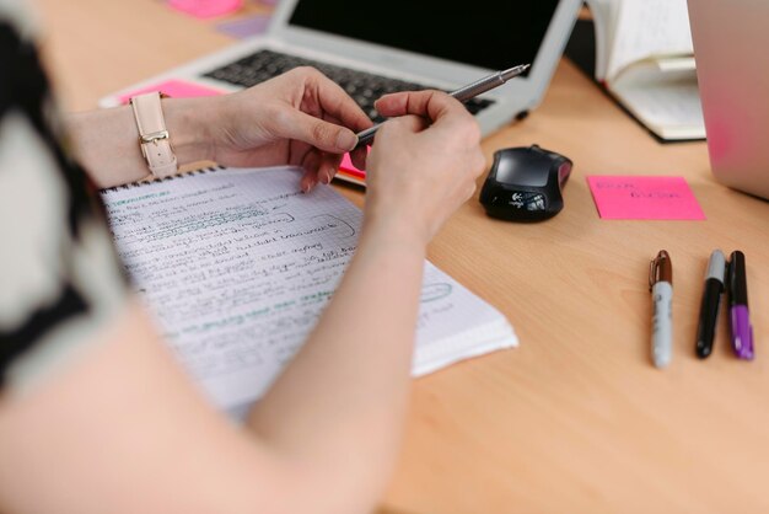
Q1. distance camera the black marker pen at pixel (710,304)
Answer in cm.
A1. Roughly 72.9 centimetres

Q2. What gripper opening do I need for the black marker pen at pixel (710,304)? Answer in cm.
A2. Roughly 1.1 centimetres

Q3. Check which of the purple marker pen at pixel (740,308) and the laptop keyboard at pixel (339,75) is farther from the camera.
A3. The laptop keyboard

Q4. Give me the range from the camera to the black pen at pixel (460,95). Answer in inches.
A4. Roughly 32.2 inches

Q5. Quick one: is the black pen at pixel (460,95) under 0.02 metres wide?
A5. Yes

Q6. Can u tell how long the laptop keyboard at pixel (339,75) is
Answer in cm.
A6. Roughly 25.8 centimetres

